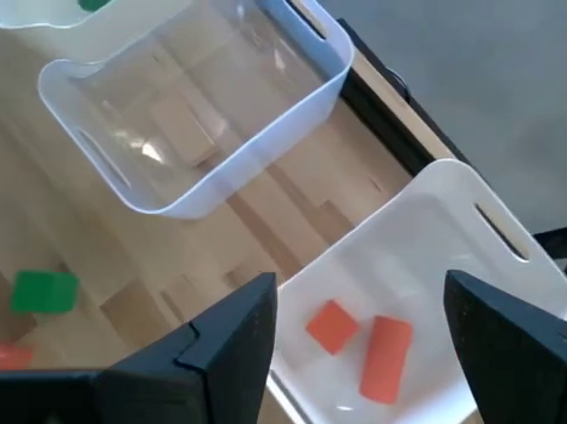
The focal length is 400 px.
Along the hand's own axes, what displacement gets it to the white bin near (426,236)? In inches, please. 3.0 to the right; 3.1 down; 8.6 forward
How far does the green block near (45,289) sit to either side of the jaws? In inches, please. 8.7 to the left
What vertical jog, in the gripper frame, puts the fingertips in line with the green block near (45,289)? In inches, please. 3.8 down
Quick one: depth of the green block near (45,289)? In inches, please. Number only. 11.6
